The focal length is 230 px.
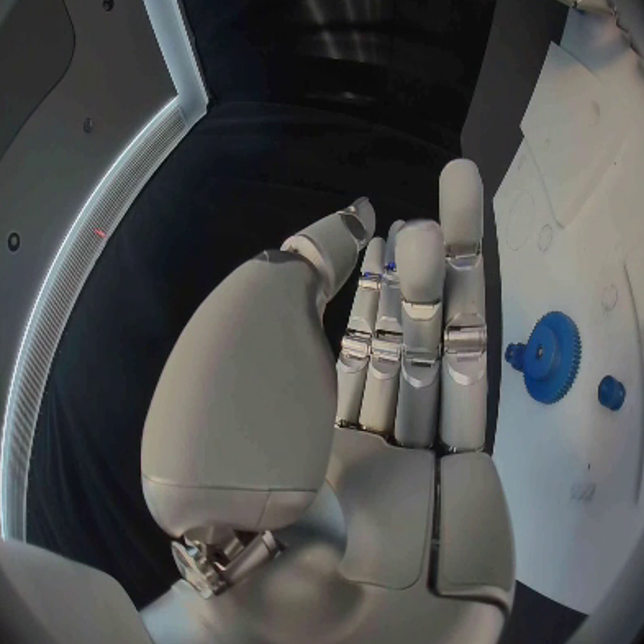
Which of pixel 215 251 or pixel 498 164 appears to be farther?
pixel 215 251

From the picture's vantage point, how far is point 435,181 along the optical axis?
0.755m

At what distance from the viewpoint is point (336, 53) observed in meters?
0.697

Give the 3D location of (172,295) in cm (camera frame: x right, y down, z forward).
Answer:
(-52.4, -6.6, 68.2)

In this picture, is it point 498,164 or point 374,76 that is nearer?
point 498,164

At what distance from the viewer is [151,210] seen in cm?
80.8

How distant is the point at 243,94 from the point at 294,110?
353 mm

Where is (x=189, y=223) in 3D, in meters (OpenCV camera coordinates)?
(-0.533, -0.308, 0.766)

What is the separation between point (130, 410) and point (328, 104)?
137.7 cm

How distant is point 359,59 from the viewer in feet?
2.291

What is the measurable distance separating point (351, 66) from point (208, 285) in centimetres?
97.0

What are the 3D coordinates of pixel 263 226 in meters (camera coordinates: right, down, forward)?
(-0.206, -0.263, 0.732)

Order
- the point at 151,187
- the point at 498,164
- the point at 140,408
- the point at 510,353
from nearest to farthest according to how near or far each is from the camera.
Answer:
the point at 510,353
the point at 498,164
the point at 140,408
the point at 151,187

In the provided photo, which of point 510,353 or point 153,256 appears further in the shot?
point 153,256

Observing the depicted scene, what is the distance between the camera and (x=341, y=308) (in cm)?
61.7

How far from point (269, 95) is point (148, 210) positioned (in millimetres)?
801

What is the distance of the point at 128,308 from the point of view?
67.2 cm

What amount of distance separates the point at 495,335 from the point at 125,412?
3.222 ft

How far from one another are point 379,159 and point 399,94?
31.7 centimetres

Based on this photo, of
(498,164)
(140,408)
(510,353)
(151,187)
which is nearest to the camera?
(510,353)

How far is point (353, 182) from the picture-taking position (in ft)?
2.513

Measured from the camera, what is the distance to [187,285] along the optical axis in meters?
0.689

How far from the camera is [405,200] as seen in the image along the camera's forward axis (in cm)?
73.2
